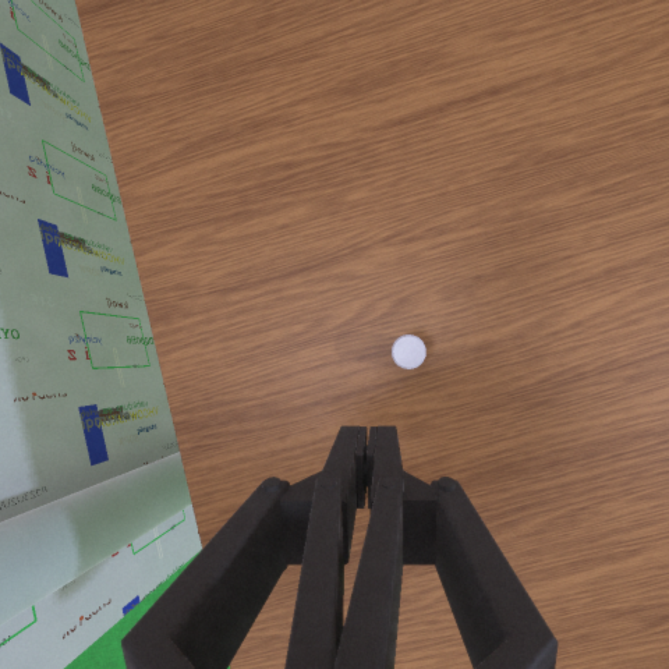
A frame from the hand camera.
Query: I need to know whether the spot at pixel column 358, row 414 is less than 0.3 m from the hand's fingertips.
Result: Yep
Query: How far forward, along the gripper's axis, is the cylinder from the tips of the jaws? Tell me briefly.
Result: 0.101 m along the approach axis.
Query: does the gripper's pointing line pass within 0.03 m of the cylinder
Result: Yep
